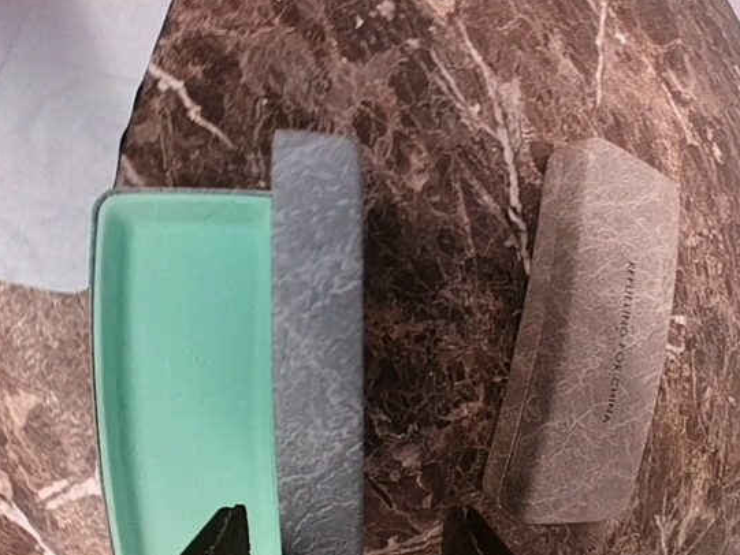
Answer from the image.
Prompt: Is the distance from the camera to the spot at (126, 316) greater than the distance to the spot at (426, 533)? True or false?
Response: false

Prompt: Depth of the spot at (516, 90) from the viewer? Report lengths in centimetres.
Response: ~20.3 cm

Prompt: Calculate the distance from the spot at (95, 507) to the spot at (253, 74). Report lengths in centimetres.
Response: ~17.6 cm

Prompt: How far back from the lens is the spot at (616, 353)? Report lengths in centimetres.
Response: ~17.1 cm

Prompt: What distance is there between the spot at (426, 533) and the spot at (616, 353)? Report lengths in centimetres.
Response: ~10.9 cm

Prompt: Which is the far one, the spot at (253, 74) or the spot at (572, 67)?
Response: the spot at (572, 67)

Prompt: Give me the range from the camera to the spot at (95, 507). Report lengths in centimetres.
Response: ~13.9 cm

